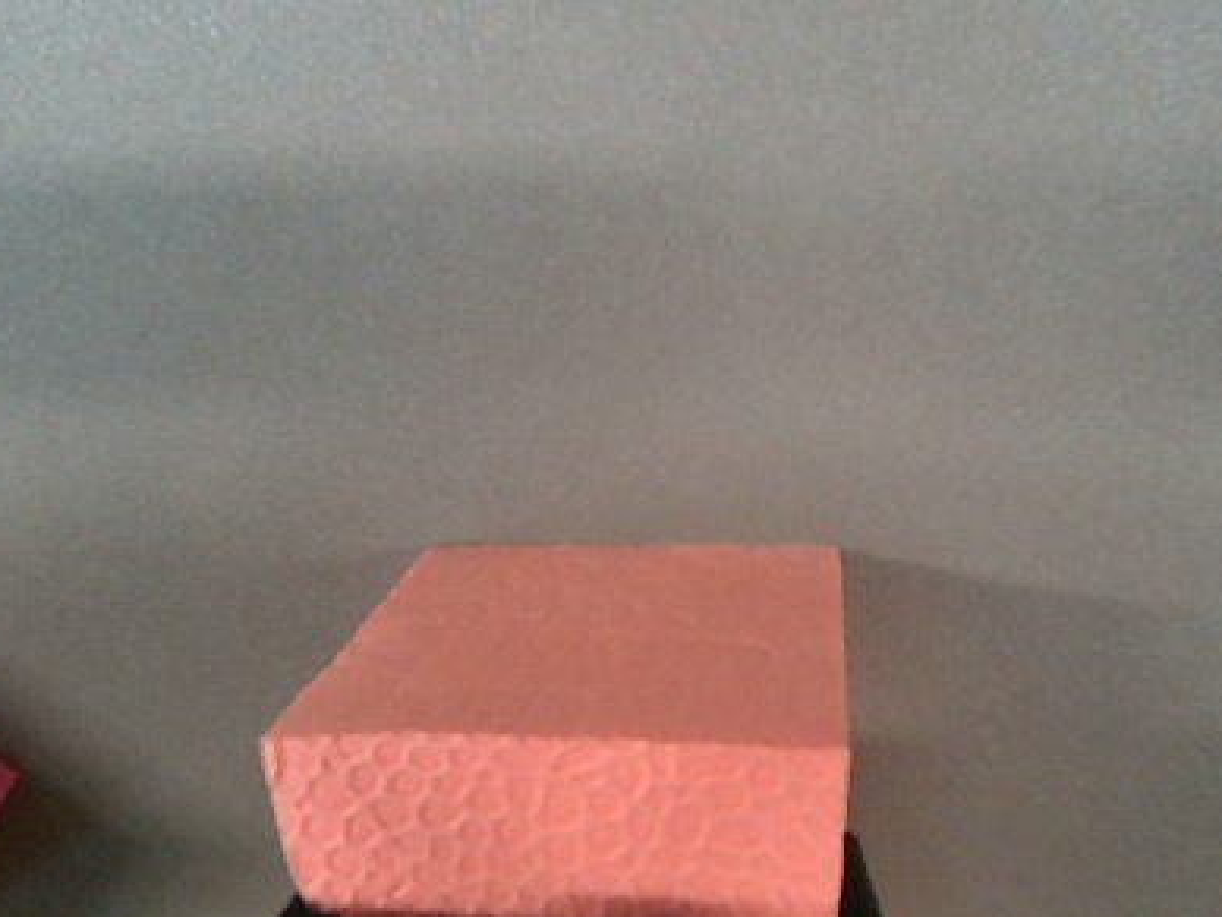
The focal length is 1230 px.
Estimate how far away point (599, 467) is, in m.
0.173
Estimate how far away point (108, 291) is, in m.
0.175
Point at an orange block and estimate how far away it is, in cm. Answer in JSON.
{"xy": [555, 783], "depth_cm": 12.1}
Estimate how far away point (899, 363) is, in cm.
16.3
